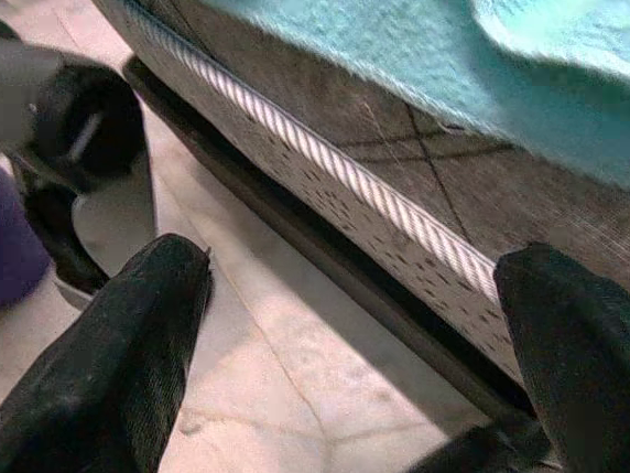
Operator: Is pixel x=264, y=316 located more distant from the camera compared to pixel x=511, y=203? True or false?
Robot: true
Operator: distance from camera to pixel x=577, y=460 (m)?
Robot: 0.072 meters
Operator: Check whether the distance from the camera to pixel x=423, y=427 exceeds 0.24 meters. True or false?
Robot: true
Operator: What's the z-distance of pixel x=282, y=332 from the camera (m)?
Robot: 0.559 meters
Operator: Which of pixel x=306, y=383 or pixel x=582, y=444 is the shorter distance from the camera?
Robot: pixel x=582, y=444
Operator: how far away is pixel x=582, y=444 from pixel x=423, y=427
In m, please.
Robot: 0.458 meters
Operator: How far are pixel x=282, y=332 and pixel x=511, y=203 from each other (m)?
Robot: 0.469 meters
